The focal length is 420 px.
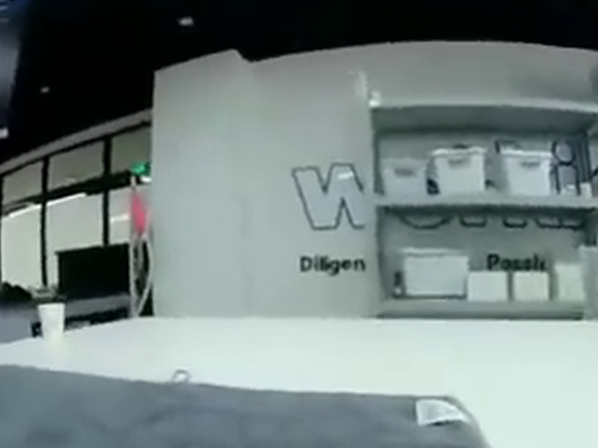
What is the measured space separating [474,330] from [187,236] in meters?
2.477

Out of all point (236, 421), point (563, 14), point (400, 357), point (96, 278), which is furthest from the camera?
point (96, 278)

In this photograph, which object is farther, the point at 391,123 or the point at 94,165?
the point at 94,165

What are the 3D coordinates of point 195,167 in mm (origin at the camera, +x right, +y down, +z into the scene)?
(-768, -441, 3070)

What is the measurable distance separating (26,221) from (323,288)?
381.3 cm

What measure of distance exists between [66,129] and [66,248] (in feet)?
4.399

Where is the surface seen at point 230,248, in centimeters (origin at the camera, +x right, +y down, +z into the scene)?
(-49.0, 17.4, 299.6)

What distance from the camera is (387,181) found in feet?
7.786

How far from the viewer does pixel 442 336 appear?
0.830 meters

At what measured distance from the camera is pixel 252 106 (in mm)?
3143

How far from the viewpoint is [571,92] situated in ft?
8.336

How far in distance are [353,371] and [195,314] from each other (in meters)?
2.617

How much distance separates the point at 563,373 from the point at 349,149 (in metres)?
2.556

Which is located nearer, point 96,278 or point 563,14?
point 563,14

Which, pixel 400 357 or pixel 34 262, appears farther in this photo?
pixel 34 262

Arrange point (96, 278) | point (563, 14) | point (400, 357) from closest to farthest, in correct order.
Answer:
point (400, 357)
point (563, 14)
point (96, 278)

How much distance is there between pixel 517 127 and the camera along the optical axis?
2.519 metres

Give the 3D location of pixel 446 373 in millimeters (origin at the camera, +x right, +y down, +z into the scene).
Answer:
(213, 204, 542)

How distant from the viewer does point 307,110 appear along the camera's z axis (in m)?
3.044

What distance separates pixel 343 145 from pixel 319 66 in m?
0.680

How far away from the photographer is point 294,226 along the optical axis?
2981mm

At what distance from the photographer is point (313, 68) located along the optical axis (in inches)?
120.64

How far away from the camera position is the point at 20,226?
4.373m
